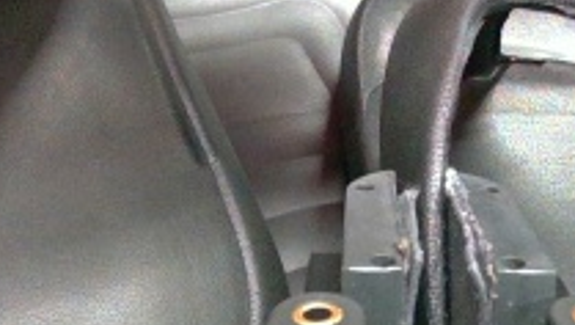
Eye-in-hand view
How much distance separates the camera from pixel x=42, y=246? Report lengths in inches. Round it. Return JSON.
Answer: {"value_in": 6}
Work out how far pixel x=152, y=50 is from pixel x=81, y=23. Report lengths in inches. Round it. Return JSON.
Answer: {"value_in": 1}
Tell me the distance between the camera and pixel x=111, y=235. Report lengths in inches. Round it. Return JSON.
Answer: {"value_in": 6}
Please tell me the depth of pixel x=141, y=26 as seen from the camera. Report lengths in inches. Round it. Return JSON.
Answer: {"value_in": 7}
Is it the case that pixel x=81, y=23 lies farther from the camera than pixel x=158, y=183? Return JSON.
Answer: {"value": true}
